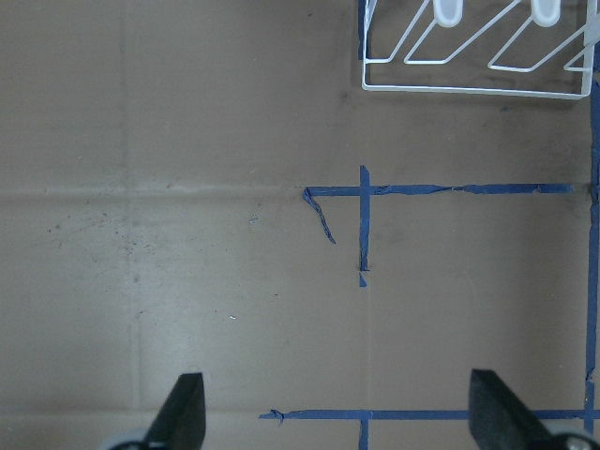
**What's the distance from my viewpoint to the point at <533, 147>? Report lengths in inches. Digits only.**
17.6

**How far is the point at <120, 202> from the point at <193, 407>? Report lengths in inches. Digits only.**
14.9

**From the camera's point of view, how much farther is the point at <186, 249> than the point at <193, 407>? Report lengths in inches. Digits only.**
13.1

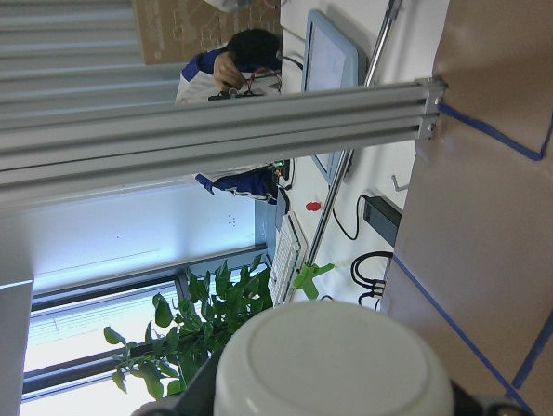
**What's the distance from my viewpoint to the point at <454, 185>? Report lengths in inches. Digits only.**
19.5

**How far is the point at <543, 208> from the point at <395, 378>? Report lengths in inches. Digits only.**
14.4

